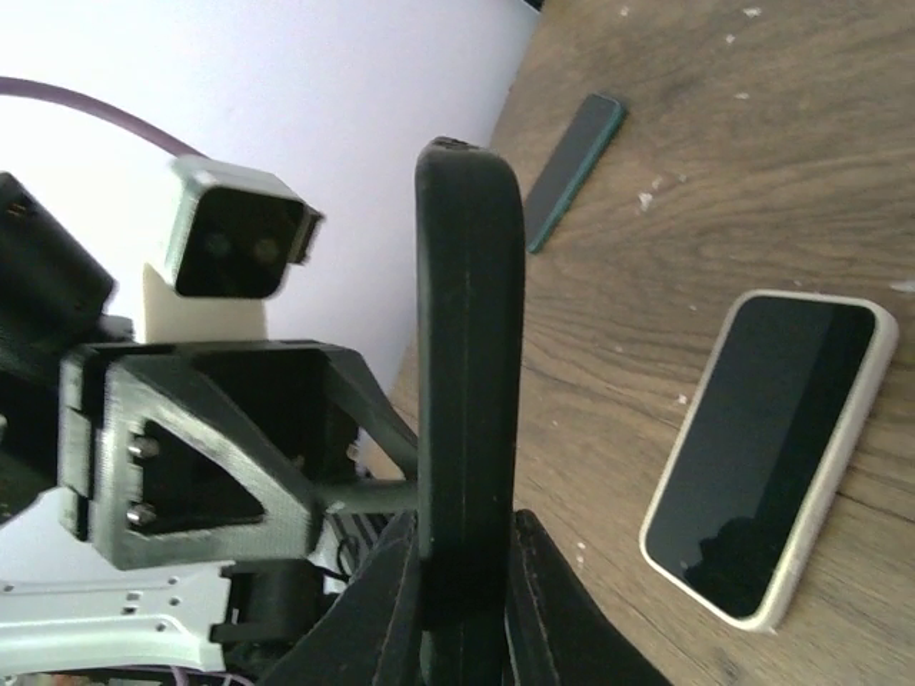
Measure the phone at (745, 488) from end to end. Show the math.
Physical size: about 15.1 cm
Edge pixels: (699, 602), (826, 296)
Size in the image = sqrt((826 - 699)^2 + (602 - 296)^2) = 331 px
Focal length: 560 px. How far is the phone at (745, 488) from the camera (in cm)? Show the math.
Distance from the camera = focal length * physical size / size in the image = 560 * 15.1 / 331 = 25.5 cm
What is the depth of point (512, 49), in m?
0.79
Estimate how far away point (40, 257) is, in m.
0.21
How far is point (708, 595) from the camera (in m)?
0.25
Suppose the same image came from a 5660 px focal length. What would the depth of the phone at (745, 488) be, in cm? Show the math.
Distance from the camera = focal length * physical size / size in the image = 5660 * 15.1 / 331 = 258.2 cm
